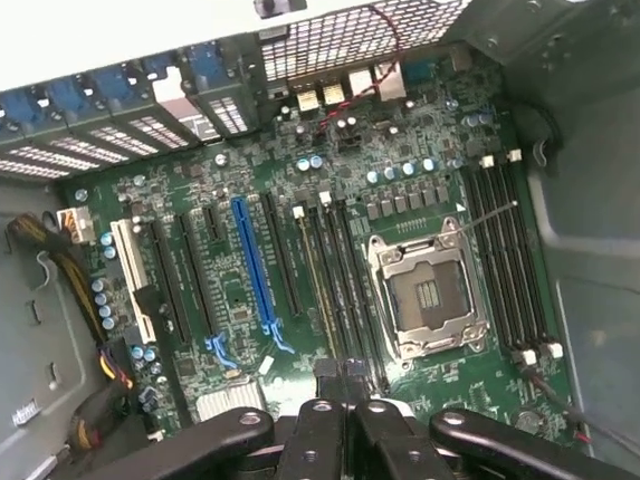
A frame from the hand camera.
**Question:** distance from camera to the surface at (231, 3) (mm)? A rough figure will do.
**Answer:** 159

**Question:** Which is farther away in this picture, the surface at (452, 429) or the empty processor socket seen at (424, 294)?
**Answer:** empty processor socket seen at (424, 294)

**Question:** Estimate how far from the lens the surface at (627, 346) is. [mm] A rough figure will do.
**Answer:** 263

